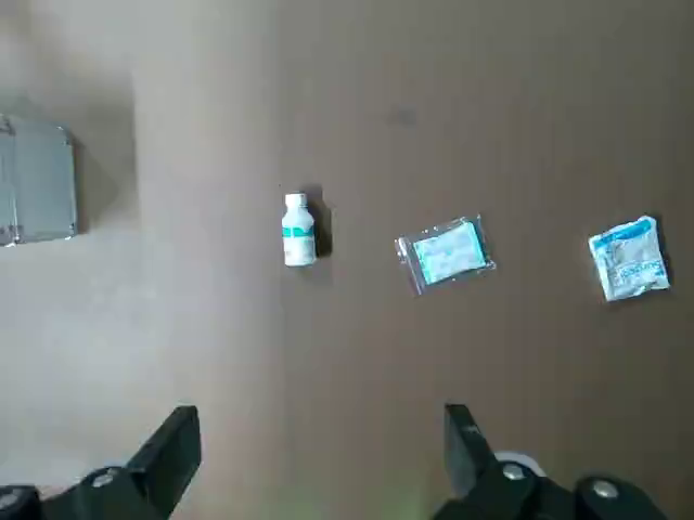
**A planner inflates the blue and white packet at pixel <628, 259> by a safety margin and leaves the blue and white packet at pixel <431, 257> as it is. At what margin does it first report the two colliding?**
Approx. 5.4 in.

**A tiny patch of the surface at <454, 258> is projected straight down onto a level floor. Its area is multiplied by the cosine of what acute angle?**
Approx. 0°.

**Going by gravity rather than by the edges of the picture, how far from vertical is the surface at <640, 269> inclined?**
Approx. 89°.

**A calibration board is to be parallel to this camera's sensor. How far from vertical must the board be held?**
Approx. 81°.

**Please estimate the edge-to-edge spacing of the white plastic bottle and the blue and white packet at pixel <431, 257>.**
Approx. 4.6 in.

